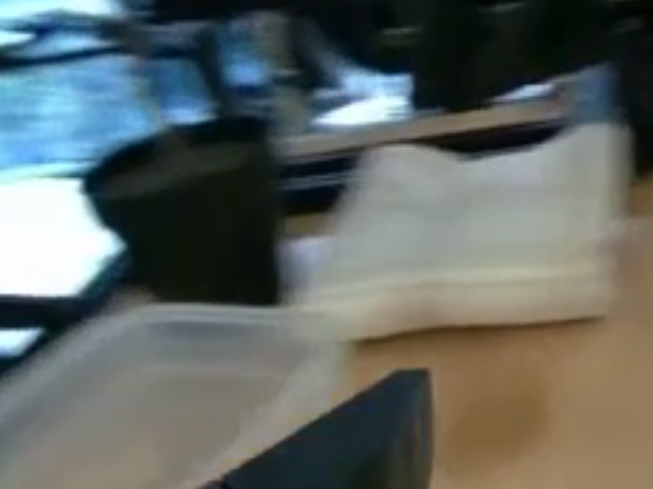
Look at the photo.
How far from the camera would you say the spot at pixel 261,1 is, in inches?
Maybe 38.8 in.
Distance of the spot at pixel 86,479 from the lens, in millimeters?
It's roughly 399 mm from the lens.
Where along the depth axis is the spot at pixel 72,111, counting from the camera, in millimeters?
It's about 3486 mm away.
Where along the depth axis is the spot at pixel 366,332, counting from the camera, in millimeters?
The spot at pixel 366,332 sits about 481 mm away.
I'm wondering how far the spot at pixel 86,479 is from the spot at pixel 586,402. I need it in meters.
roughly 0.209 m
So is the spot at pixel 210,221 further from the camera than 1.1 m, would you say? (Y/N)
N
